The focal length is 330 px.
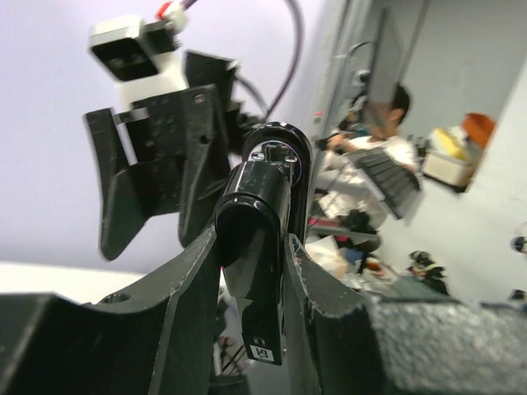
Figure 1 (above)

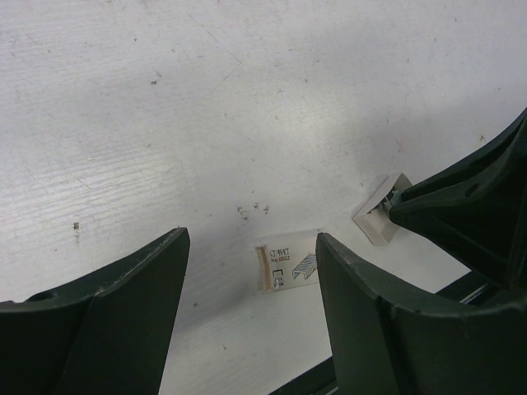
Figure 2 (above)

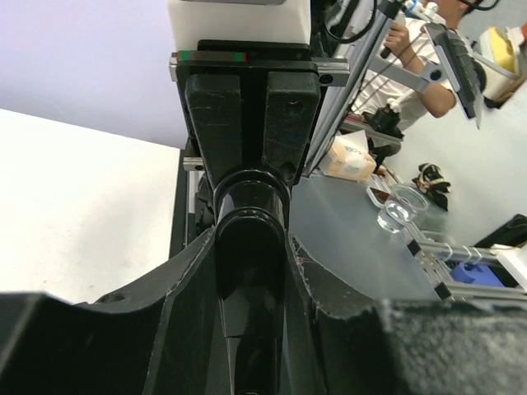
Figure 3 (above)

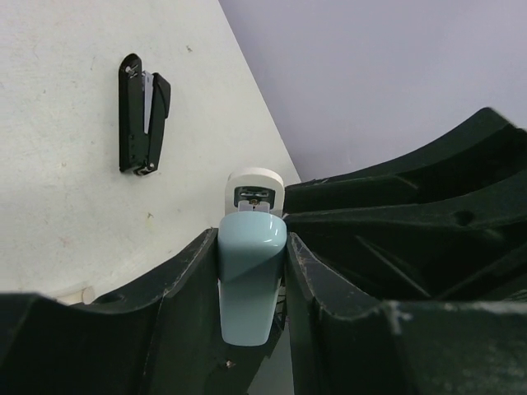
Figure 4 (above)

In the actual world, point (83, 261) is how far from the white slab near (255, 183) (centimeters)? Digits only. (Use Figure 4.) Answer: 23.5
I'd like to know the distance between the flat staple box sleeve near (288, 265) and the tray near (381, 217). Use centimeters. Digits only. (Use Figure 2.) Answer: 8.7
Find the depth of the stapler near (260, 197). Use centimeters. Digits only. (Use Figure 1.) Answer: 11.9
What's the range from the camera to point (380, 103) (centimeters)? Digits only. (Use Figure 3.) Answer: 142.1
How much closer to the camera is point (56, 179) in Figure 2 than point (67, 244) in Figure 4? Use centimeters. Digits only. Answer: 12.1
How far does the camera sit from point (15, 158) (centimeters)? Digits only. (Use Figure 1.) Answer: 68.8
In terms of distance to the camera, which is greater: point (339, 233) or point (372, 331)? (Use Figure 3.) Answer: point (339, 233)
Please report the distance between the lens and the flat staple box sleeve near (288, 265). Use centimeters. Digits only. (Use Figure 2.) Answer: 20.2
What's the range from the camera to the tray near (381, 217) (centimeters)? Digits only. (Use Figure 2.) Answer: 24.2
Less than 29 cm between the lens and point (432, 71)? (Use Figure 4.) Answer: no
